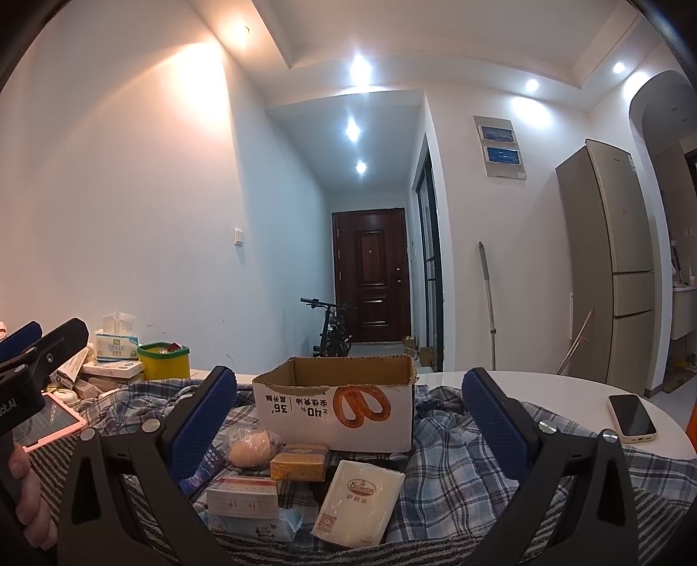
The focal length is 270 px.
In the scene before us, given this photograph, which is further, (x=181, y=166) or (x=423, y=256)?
(x=423, y=256)

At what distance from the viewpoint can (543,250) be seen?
143.1 cm

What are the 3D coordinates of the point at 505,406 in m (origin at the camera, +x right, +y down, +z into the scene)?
(0.052, 0.038, 0.072)

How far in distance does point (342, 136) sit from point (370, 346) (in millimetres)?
2908

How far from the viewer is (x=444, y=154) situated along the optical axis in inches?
60.26

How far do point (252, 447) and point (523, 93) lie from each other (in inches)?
103.75

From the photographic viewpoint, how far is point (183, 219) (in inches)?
39.10

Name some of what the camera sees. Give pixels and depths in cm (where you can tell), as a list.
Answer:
- phone [632, 416]
- white packet [360, 503]: 16.3 cm
- yellow packet [299, 465]: 21.6 cm
- cardboard box [336, 409]: 29.8 cm
- blue pack [255, 525]
- bare white table [545, 388]: 40.0 cm

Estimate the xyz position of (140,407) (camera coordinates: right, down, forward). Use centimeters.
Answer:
(-35.2, 19.8, 32.1)

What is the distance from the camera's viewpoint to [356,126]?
2.19 metres

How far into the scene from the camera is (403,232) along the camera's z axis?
4.20 metres

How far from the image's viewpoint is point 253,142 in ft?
5.24

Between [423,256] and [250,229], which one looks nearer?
[250,229]

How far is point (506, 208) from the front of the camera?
4.827 feet

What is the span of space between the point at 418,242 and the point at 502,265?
6.606 feet

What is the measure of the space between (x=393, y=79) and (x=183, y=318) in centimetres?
206.1

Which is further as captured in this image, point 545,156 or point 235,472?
point 545,156

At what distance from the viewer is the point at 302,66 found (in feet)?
4.42
